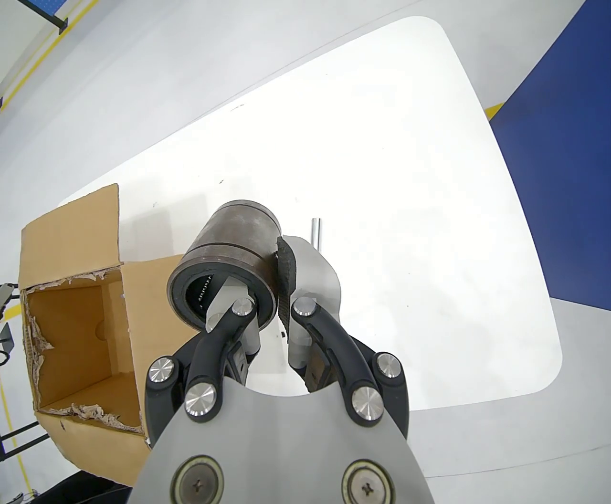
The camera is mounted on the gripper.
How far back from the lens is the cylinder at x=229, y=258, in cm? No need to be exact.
approx. 10 cm
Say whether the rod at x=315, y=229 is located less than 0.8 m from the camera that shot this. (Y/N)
Y
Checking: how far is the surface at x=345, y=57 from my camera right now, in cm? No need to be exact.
approx. 39 cm
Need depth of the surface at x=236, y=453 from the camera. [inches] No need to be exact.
approx. 2 in
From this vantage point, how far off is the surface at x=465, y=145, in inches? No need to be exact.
approx. 13 in
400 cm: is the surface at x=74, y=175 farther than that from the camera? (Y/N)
N
